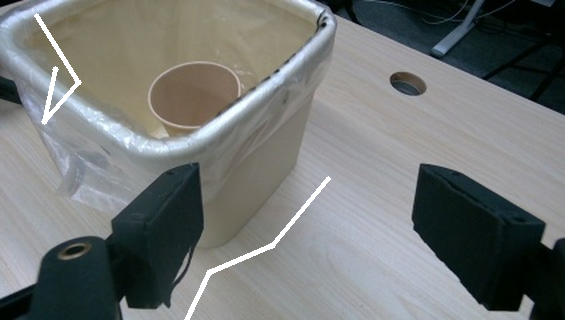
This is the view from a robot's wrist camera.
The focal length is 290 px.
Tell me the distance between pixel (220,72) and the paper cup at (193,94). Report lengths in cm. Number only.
3.7
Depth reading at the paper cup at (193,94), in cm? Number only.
26.6
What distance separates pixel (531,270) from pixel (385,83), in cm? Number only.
35.8
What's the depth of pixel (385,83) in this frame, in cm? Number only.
38.7
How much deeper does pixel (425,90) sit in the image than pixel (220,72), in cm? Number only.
13.8
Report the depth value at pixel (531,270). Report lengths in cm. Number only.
6.3
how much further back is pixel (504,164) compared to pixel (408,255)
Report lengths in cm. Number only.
6.7
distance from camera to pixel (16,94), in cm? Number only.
30.7
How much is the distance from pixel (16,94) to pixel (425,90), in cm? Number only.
48.2
